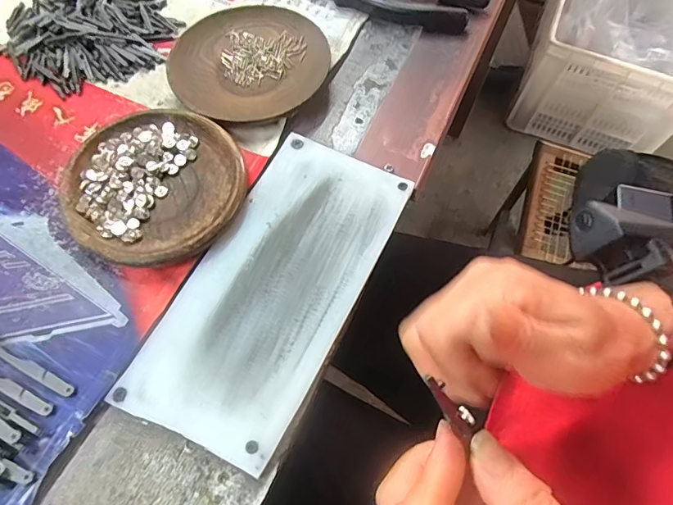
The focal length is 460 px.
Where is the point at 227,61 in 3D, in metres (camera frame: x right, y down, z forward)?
(-0.084, -0.146, 0.353)

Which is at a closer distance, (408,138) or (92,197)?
(92,197)

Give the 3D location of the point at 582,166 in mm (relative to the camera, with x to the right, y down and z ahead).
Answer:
(399, -139, 746)

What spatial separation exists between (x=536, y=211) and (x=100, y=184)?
2.045 ft

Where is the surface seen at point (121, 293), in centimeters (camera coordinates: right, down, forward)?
(-12.8, 2.4, 27.5)

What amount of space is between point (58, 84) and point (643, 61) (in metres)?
1.137

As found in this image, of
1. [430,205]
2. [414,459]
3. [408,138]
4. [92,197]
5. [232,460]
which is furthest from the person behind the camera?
[430,205]

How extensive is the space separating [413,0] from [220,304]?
30.4cm

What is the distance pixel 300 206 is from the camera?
0.295 meters

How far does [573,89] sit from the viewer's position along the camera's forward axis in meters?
1.012

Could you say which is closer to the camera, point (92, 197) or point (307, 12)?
point (92, 197)

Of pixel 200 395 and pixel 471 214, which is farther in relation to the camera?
pixel 471 214

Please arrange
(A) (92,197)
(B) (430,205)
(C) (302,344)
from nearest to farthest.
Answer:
(C) (302,344) < (A) (92,197) < (B) (430,205)

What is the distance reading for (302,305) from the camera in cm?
26.6

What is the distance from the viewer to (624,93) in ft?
3.205

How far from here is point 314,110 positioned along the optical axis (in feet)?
1.113

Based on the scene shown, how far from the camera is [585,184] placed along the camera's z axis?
74.5cm

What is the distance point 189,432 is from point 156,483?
0.029 metres

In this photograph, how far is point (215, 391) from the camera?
244 mm

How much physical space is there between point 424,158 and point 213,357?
7.49 inches

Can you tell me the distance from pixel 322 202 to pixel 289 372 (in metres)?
0.109

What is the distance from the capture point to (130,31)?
1.186ft

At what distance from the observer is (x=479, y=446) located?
188mm
